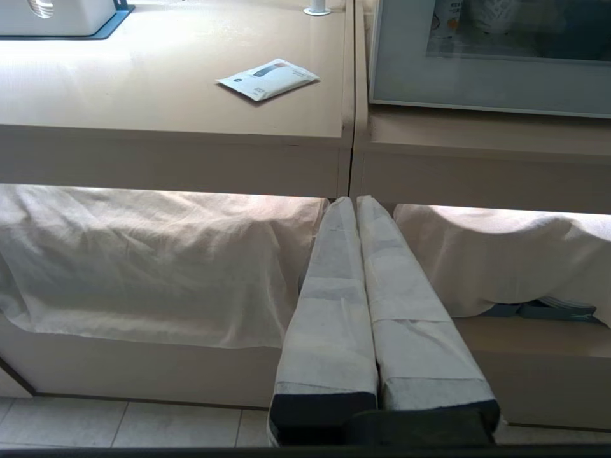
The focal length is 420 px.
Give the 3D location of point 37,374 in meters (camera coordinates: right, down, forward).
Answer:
(-0.698, 0.381, 1.095)

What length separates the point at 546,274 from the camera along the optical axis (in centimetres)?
79.7

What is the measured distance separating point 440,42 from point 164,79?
1.318 feet

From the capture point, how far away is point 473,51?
1.627 feet

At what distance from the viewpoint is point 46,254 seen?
0.893 meters

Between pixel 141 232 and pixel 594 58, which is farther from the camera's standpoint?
pixel 141 232

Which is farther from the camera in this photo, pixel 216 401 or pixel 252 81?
pixel 216 401

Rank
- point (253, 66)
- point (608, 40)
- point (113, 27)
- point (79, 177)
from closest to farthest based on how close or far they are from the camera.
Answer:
point (608, 40) → point (79, 177) → point (253, 66) → point (113, 27)

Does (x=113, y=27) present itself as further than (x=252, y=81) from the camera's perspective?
Yes

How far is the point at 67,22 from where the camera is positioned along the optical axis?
74.2cm

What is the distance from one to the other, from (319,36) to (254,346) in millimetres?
630

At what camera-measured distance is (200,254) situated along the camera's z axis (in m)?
0.845

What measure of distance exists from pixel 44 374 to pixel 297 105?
39.63 inches

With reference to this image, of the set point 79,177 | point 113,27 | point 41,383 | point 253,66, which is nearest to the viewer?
point 79,177

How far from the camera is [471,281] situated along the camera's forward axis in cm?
82.3

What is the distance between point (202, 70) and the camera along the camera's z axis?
2.154ft

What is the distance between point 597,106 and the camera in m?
0.520

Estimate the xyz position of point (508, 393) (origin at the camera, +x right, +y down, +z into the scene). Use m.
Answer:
(0.489, 0.397, 0.977)

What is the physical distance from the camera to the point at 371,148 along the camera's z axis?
51.8 cm

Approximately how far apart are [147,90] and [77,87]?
105 millimetres

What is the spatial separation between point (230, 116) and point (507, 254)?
1.883 feet

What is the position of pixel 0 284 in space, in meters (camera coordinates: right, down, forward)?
(-0.666, 0.122, 0.923)

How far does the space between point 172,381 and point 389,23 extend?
3.137 feet
